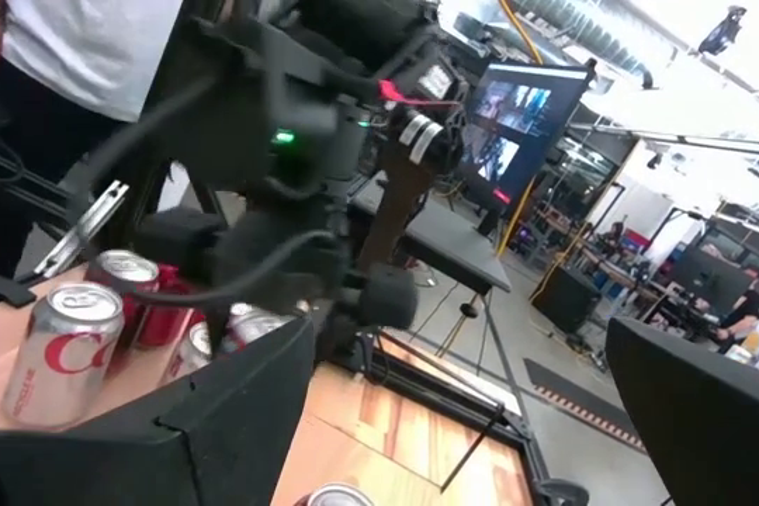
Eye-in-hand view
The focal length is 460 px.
Report fingertip-to-red-and-silver can at (75, 328) range. In m, please. No need to be exact. My estimate: 0.39 m.
